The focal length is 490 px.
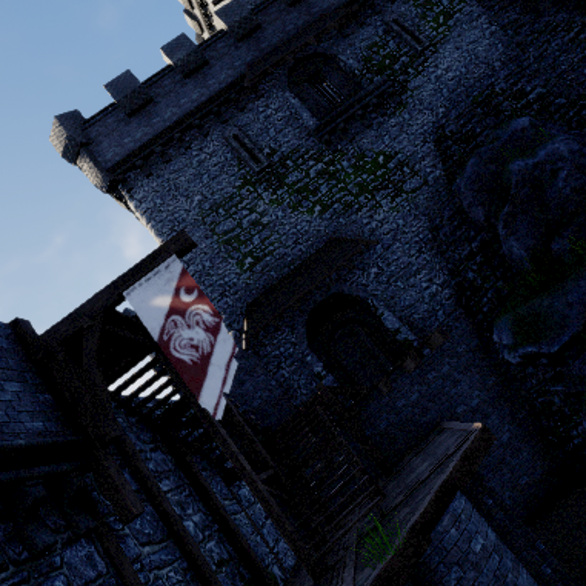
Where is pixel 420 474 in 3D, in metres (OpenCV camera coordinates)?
(3.00, 4.14, 11.51)

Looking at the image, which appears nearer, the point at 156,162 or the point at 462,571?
the point at 462,571

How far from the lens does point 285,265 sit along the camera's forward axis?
19691 mm

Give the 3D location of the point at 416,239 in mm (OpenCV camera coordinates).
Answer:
(4963, -2201, 19149)

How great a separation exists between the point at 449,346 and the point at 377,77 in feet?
40.3

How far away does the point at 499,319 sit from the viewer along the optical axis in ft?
48.5

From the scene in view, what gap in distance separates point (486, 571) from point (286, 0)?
23.1m

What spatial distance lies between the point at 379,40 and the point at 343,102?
11.5 feet

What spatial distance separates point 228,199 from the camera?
20.7 m

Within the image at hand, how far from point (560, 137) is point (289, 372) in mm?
12542

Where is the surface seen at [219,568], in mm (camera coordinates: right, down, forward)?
(-1453, 5626, 10909)

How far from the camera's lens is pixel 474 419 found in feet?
56.4

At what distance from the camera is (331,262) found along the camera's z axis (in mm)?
18779

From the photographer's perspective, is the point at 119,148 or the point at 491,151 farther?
the point at 119,148

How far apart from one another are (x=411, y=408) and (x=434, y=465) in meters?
6.58

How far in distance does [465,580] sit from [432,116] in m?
17.7

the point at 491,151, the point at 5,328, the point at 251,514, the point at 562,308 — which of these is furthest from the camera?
the point at 491,151

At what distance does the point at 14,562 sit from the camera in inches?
258

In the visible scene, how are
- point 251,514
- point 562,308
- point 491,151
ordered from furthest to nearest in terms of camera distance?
point 491,151 > point 251,514 > point 562,308

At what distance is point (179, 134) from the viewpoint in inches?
846

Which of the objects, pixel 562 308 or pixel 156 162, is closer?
pixel 562 308

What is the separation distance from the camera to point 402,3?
72.0 ft

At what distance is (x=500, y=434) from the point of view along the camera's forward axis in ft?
55.6
